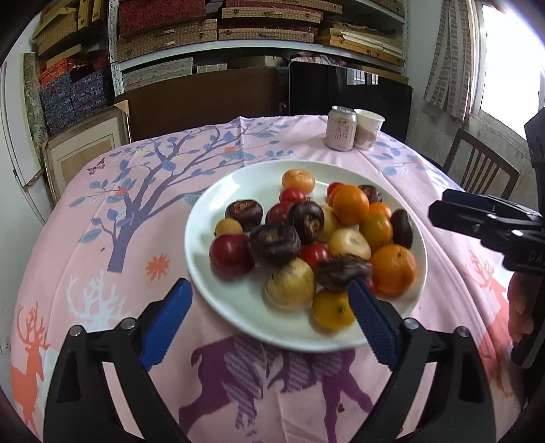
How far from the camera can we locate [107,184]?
1.054 ft

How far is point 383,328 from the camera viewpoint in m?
0.07

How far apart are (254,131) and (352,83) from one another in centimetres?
92.9

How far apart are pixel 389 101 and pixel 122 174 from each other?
1515 millimetres

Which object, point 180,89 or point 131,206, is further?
point 180,89

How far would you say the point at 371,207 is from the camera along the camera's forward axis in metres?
0.22

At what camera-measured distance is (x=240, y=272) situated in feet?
0.55

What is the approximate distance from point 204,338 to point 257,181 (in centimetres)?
20.4

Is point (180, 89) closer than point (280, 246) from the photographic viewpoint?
No

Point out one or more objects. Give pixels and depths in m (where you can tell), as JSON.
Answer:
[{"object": "wooden chair", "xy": [480, 167]}, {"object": "blurred dark brown fruit", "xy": [344, 271], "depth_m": 0.129}, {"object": "white plate", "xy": [218, 191], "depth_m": 0.244}, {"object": "paper cup", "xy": [368, 130], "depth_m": 0.388}, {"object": "drink can", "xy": [341, 128], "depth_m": 0.382}]

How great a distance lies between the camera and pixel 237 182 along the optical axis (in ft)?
0.87

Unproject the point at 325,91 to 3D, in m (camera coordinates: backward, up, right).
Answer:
(-0.960, 0.734, 0.307)

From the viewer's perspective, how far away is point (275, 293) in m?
0.15

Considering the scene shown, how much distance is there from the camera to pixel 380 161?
1.252 ft

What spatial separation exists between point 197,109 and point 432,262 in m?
1.13

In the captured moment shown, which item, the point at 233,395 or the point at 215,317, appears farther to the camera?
the point at 215,317

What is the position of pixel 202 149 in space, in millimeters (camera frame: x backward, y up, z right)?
(-406, 158, -141)

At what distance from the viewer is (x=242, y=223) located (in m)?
0.22
